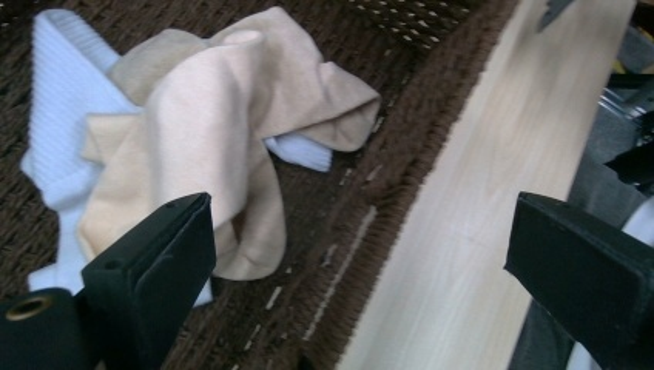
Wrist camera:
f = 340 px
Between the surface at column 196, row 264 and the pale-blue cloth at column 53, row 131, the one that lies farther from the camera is the pale-blue cloth at column 53, row 131.
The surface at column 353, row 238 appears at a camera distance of 16.2 centimetres.
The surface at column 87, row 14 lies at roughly 22.2 centimetres from the camera.
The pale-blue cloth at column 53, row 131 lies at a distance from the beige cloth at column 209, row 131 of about 9.4 centimetres.
